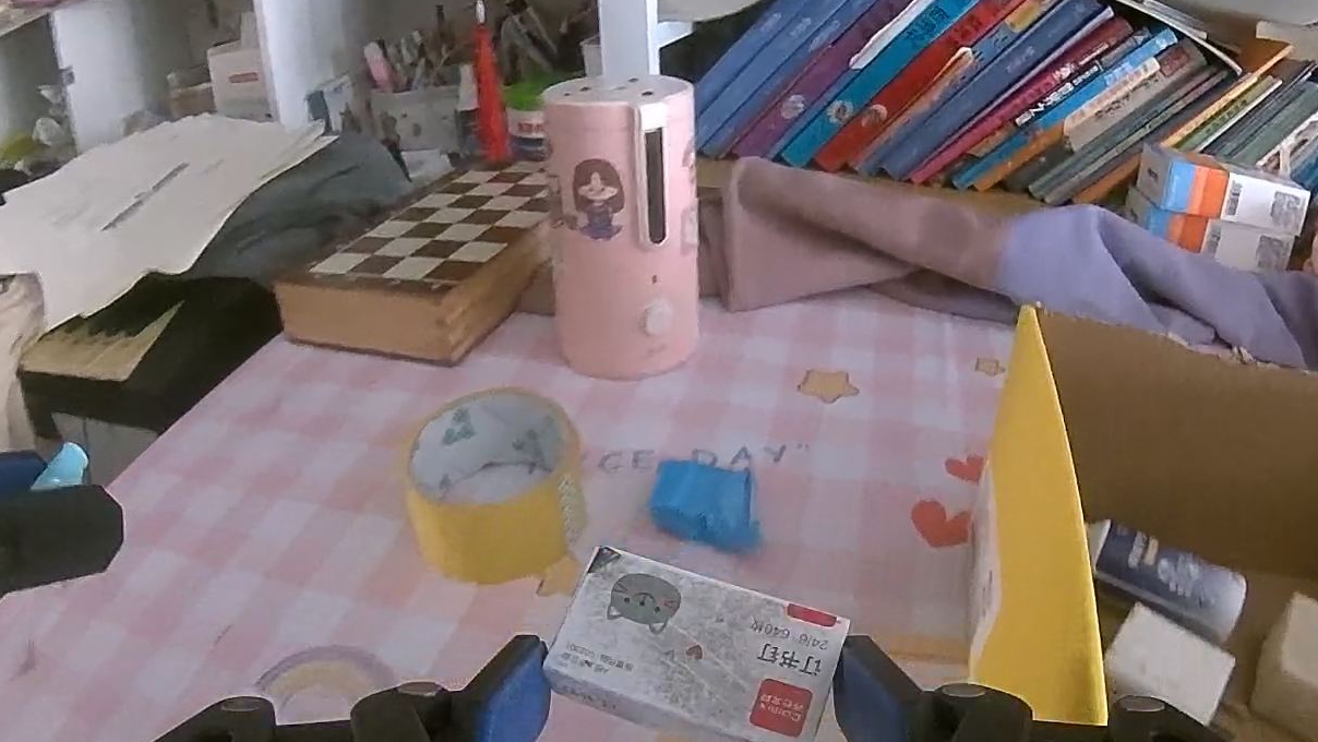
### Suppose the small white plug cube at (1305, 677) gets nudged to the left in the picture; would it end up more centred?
yes

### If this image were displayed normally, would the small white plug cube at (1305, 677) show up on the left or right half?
right

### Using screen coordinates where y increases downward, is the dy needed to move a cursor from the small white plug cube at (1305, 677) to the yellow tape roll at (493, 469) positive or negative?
negative

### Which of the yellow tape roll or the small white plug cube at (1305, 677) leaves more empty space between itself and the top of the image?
the small white plug cube

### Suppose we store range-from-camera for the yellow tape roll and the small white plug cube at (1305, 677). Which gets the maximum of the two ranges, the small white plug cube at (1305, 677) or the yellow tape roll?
the yellow tape roll

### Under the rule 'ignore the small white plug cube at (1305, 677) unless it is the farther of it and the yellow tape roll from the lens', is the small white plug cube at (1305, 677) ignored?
yes

